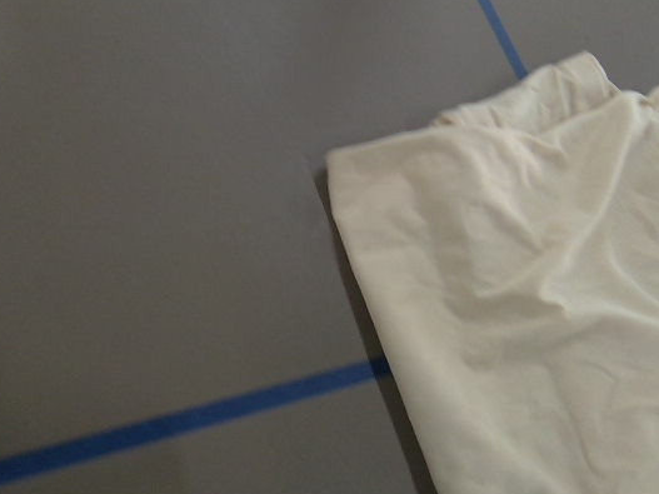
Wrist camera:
the surface at column 1, row 382 depth (from camera)	23 cm
the surface at column 39, row 265 distance from viewpoint	25 cm
the surface at column 542, row 201 camera depth	35 cm
distance camera to the surface at column 266, row 185	30 cm
camera depth of the surface at column 119, row 78	30 cm
the surface at column 70, row 313 z-depth	25 cm
viewer distance to the surface at column 649, row 183	38 cm
straight-line distance the surface at column 1, row 382 to the surface at column 70, row 313	4 cm
